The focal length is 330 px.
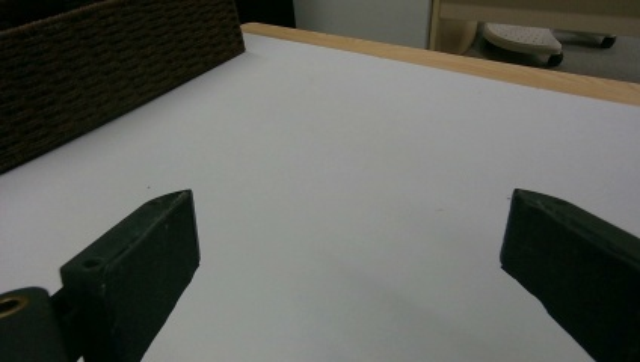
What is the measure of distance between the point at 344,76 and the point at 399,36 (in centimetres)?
123.6

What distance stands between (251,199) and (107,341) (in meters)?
0.225

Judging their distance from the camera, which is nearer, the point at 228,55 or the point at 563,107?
the point at 563,107

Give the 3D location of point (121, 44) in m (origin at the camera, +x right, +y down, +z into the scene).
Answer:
(-0.242, -0.167, 0.398)

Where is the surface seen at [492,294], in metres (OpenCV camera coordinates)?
(0.105, 0.069, 0.197)

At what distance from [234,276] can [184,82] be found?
0.354 meters

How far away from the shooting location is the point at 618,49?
1.588 metres

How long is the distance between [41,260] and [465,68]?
511mm

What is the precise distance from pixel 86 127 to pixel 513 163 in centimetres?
46.9

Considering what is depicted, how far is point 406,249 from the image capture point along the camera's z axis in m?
0.228

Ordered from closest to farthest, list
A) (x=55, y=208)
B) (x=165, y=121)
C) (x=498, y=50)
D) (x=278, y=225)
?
(x=278, y=225)
(x=55, y=208)
(x=165, y=121)
(x=498, y=50)

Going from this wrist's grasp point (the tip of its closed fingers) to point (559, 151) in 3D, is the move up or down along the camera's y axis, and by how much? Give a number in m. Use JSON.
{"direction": "up", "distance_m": 0.032}

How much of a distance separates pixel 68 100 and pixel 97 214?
175mm

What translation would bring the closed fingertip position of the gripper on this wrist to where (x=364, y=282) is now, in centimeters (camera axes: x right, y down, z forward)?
(2.1, 6.0, 10.1)

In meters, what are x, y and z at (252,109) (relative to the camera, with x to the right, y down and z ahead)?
(-0.081, -0.087, 0.401)

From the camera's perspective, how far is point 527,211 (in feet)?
0.275

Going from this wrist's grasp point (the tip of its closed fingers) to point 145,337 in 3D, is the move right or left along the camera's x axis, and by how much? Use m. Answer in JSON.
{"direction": "left", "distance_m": 0.046}

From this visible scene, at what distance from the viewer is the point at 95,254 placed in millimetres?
62

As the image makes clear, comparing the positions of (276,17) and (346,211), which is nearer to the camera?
(346,211)

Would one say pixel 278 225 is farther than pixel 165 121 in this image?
No

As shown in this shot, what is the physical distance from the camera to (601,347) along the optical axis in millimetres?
69

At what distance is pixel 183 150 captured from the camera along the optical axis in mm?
353

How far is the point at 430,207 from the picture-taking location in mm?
254

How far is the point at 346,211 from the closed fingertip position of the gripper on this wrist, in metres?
0.150

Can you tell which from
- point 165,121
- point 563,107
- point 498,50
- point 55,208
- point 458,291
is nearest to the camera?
point 458,291

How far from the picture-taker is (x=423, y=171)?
28.5 centimetres

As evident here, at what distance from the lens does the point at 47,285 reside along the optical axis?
241mm
